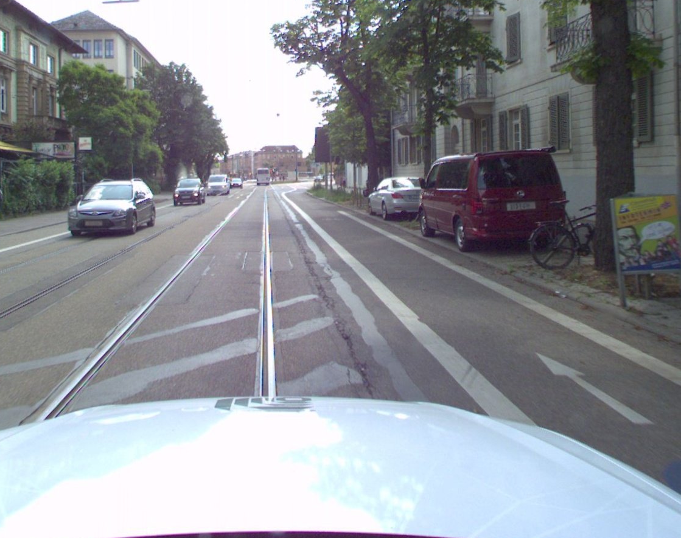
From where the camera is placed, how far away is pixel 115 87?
4017cm

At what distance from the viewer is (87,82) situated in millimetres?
39095

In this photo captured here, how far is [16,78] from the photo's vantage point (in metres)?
36.0

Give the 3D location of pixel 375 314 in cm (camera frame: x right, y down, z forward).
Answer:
(32, 45, 668)

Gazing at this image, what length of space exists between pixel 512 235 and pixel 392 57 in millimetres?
7594

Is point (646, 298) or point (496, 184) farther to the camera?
point (496, 184)

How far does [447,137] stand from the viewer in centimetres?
2985

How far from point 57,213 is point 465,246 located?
22772 mm

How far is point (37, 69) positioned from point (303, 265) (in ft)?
126

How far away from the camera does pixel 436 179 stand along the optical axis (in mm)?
13995

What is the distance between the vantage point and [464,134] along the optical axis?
27662 millimetres

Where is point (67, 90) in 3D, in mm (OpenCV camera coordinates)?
(-19800, -12570, 39011)

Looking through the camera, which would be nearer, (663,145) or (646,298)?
(646,298)

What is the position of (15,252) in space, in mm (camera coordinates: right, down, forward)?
(-6964, -291, 11836)

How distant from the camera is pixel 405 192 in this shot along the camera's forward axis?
1972cm

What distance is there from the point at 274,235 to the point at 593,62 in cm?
890

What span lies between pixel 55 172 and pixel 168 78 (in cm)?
4033

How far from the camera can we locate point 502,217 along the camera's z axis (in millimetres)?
11661

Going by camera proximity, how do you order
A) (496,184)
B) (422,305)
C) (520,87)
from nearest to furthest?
(422,305), (496,184), (520,87)

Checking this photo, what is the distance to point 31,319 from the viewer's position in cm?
607

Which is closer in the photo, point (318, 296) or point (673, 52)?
point (318, 296)

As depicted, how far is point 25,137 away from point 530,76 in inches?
1105

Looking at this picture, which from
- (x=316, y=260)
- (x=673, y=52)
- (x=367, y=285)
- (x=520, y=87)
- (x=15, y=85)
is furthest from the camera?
(x=15, y=85)
